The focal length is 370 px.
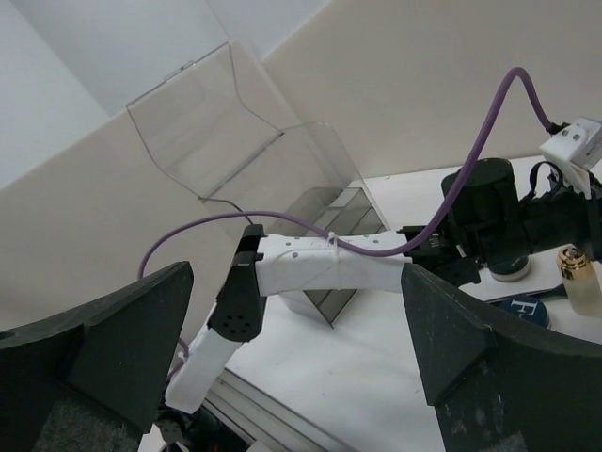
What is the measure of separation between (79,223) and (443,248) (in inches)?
29.48

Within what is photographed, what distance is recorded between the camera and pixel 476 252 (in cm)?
41.5

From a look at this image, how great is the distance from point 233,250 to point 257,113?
1.344 ft

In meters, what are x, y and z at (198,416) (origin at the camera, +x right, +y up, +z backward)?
(-0.186, -0.325, -0.617)

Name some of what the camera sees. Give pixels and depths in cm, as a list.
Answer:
- compact (523,309): 50.5 cm

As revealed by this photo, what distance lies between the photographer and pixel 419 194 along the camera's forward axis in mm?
937

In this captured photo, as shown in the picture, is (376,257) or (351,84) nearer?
(376,257)

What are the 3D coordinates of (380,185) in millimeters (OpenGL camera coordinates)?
(210, 111, -1092)

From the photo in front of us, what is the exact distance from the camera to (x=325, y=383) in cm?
62.8

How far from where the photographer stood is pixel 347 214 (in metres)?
0.746

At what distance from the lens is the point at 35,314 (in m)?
0.739

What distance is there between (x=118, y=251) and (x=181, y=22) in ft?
2.542

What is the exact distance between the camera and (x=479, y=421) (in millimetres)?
81

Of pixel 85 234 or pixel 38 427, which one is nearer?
pixel 38 427

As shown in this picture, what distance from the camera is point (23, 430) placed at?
0.067 meters

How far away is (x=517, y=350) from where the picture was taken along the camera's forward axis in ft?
0.216

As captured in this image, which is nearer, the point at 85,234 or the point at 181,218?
the point at 85,234

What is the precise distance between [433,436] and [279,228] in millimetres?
511
